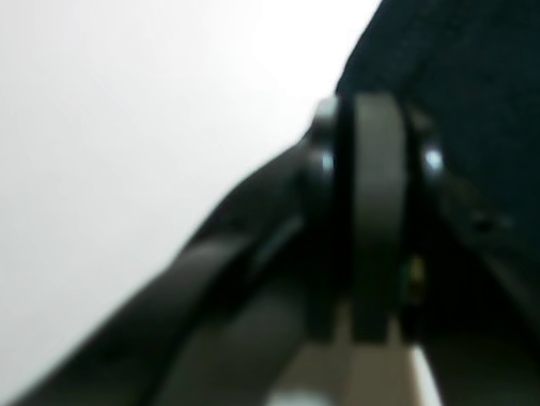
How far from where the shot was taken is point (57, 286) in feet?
0.444

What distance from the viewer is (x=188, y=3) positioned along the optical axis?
146 mm

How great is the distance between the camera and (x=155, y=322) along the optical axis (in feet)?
0.221

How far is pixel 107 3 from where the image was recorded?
0.147 m

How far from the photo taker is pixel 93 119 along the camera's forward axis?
142 mm

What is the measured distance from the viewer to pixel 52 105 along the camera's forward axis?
14.3cm

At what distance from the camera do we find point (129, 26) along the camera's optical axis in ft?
0.477

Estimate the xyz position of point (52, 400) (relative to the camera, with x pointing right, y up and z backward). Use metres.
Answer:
(-0.020, -0.018, -0.059)

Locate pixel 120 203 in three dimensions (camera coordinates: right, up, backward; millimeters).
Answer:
(-33, 0, -137)

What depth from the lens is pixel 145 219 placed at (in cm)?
13.6

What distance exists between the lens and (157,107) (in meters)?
0.141
